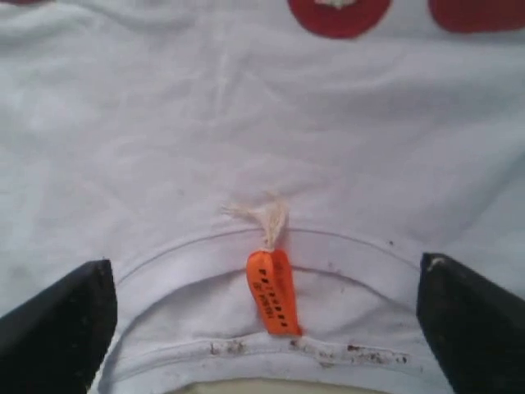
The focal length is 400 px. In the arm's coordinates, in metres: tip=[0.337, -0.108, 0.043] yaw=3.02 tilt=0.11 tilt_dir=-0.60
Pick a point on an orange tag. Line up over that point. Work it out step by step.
Orange tag: pixel (272, 290)
Spot straight below the gripper: (277, 213)
Error right in the image ≈ -0.001 m
Error up in the image ≈ -0.031 m
Image right, in the arm's axes = (cos(yaw), sin(yaw)) = (cos(3.02), sin(3.02)) = (-0.993, 0.121)
Image up, in the arm's axes = (-sin(yaw), cos(yaw)) = (-0.121, -0.993)
Move = error right * image right + error up * image up = -0.001 * (-0.993, 0.121) + (-0.031) * (-0.121, -0.993) = (0.005, 0.031) m
New position = tip + move = (0.337, -0.108) + (0.005, 0.031) = (0.342, -0.077) m
Distance to move = sqrt(0.005^2 + 0.031^2) = 0.031 m
Already lined up (within 0.02 m)? 0.031 >= 0.02, so no
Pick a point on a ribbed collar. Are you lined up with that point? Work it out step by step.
Ribbed collar: pixel (189, 247)
Spot straight below the gripper: (277, 213)
Error right in the image ≈ -0.040 m
Error up in the image ≈ -0.020 m
Image right, in the arm's axes = (cos(yaw), sin(yaw)) = (cos(3.02), sin(3.02)) = (-0.993, 0.121)
Image up, in the arm's axes = (-sin(yaw), cos(yaw)) = (-0.121, -0.993)
Move = error right * image right + error up * image up = -0.040 * (-0.993, 0.121) + (-0.020) * (-0.121, -0.993) = (0.042, 0.015) m
New position = tip + move = (0.337, -0.108) + (0.042, 0.015) = (0.379, -0.093) m
Distance to move = sqrt(0.042^2 + 0.015^2) = 0.045 m
Lined up (within 0.02 m)? 0.045 >= 0.02, so no
